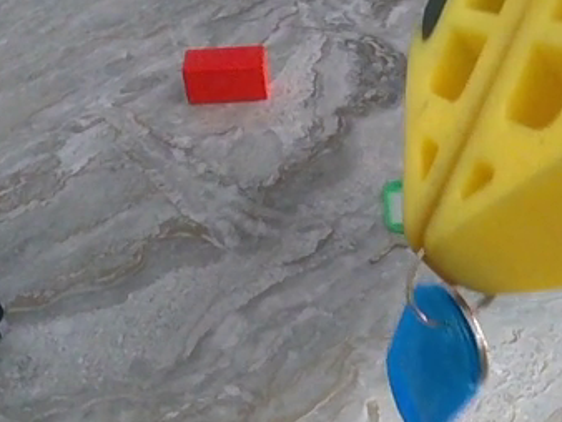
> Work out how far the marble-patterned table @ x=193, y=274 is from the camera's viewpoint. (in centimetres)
37.7
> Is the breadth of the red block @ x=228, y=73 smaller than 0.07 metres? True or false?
True
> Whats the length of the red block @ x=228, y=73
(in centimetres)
6.2
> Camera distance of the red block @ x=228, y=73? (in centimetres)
47.4
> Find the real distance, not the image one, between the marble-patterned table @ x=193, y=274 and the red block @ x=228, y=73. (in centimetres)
17.8
